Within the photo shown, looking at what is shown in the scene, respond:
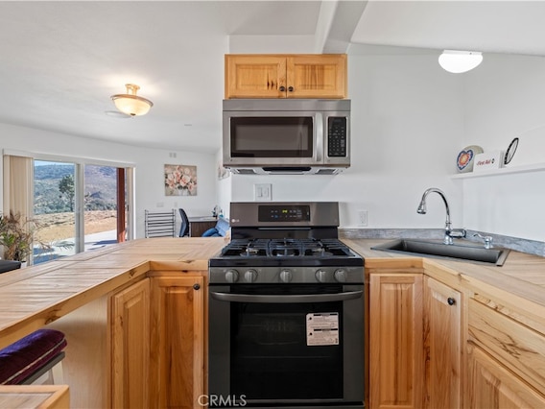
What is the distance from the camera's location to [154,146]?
5.88m

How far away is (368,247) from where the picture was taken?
5.10ft

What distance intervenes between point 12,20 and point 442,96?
2898mm

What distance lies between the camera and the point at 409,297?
124 cm

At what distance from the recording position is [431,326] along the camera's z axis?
3.90 ft

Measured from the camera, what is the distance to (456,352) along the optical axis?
3.44 ft

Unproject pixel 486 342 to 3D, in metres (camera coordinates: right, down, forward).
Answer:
(0.76, 0.48, 0.89)

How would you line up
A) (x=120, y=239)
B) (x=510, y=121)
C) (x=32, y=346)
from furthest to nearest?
(x=120, y=239)
(x=510, y=121)
(x=32, y=346)

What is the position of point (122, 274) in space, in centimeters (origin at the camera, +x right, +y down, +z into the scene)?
(-60, 28, 108)

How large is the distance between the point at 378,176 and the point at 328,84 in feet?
2.40

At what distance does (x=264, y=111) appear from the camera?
153 cm

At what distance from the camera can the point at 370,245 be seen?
1.62m

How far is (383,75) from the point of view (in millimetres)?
1858

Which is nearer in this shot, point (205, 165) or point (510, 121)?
point (510, 121)

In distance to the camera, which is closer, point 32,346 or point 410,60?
point 32,346

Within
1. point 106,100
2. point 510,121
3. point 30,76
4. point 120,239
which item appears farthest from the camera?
point 120,239

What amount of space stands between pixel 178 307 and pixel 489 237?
5.70 feet

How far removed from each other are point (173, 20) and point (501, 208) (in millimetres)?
2341

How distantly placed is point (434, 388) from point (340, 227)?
101 centimetres

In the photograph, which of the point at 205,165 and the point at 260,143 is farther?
the point at 205,165

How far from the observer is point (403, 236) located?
5.95ft

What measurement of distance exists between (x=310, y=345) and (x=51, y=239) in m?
5.25

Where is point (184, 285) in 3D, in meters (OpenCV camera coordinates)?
(-0.42, 0.39, 1.29)
